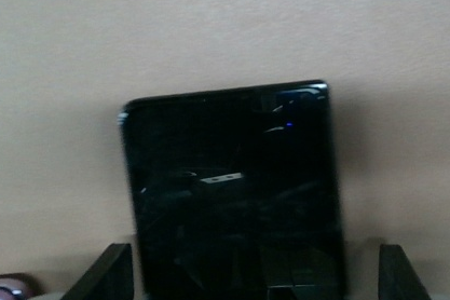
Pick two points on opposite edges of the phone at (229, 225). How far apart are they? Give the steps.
Real size ≈ 6.6 cm
Opposite edges: (137, 235), (339, 214)
Size in the image = √((339 − 137)² + (235 − 214)²) = 203 px
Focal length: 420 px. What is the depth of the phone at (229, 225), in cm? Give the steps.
Distance = focal length × real size ÷ size in the image = 420 × 6.6 ÷ 203 = 13.7 cm
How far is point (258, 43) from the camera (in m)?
0.143
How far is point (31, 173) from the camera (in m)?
0.150
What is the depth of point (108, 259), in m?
0.136
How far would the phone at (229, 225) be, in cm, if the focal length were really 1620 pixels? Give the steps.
Distance = focal length × real size ÷ size in the image = 1620 × 6.6 ÷ 203 = 52.7 cm
